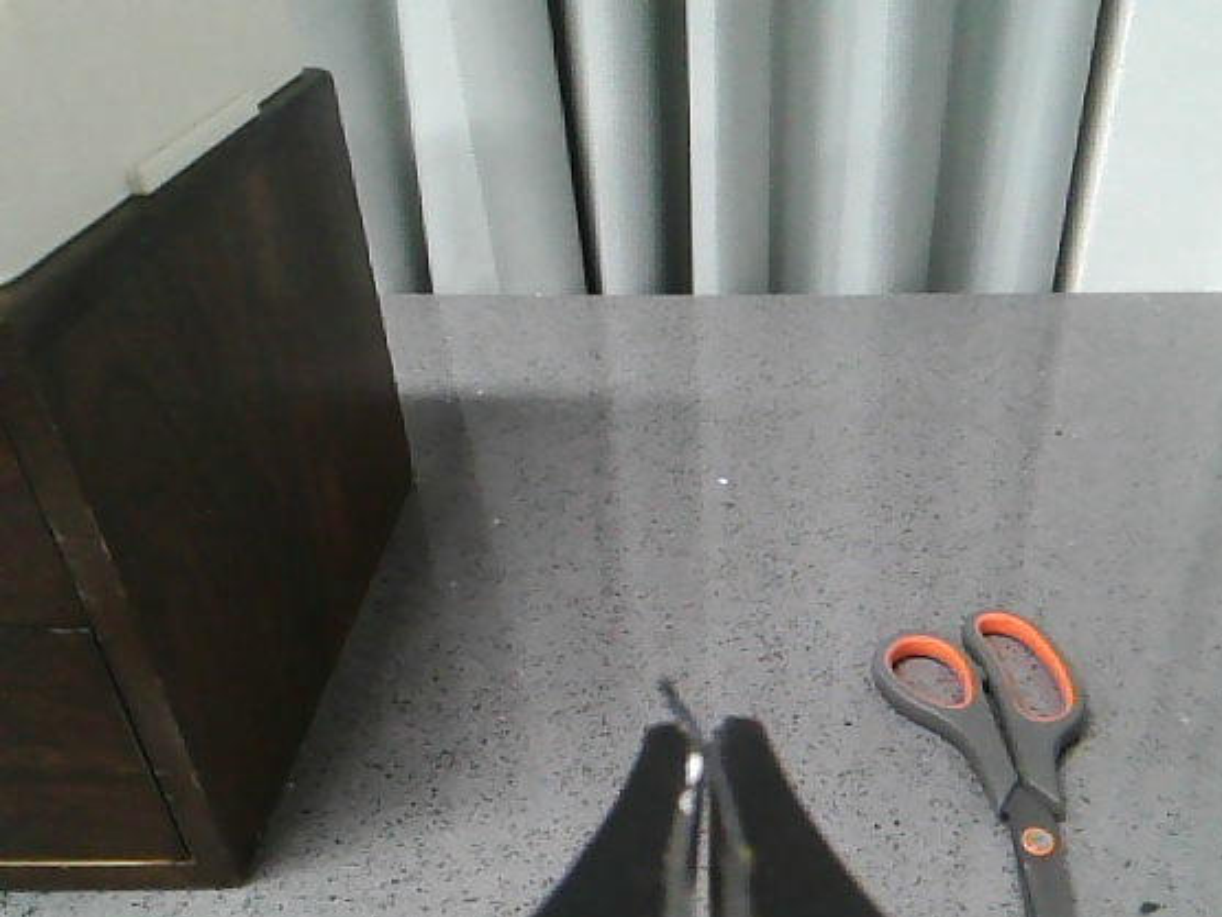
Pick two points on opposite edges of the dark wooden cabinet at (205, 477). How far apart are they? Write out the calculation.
True size ≈ 23.6 cm
Opposite edges: (205, 155), (205, 887)
Apparent size = 887 - 155 = 732 px
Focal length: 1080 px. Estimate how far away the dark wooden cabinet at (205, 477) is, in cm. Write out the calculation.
Depth = focal length × true size / apparent size = 1080 × 23.6 / 732 = 34.8 cm
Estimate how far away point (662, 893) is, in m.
0.076
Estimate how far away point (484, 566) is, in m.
0.509
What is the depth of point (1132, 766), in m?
0.402
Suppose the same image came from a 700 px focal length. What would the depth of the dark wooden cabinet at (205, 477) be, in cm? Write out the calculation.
Depth = focal length × true size / apparent size = 700 × 23.6 / 732 = 22.6 cm
